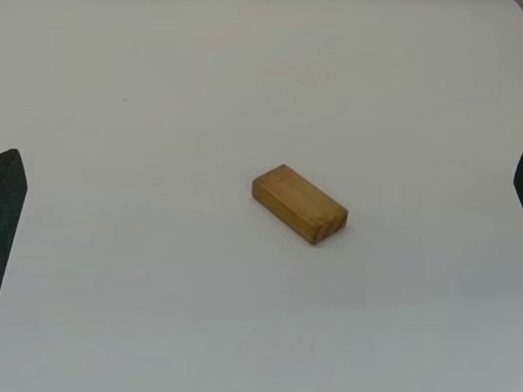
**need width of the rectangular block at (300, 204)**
About 32 mm

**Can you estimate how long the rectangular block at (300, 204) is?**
About 62 mm

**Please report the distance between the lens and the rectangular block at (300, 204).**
About 394 mm

